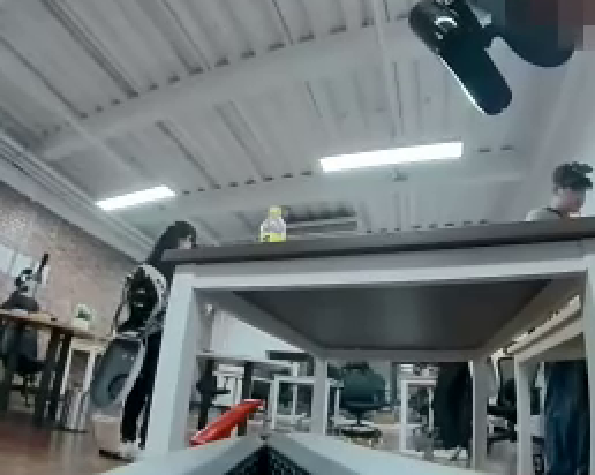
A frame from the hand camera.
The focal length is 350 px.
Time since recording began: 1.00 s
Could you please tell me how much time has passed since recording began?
1.00 s has passed since recording began.
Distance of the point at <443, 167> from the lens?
roughly 12.1 feet
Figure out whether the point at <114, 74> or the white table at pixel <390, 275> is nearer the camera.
the white table at pixel <390, 275>
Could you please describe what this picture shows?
A low, tilted view of a workshop-like room shows a table with a yellow-labelled bottle on it, people standing nearby, office chairs in the background and bright ceiling lights above.
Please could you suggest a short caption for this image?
Low view of a busy indoor workspace
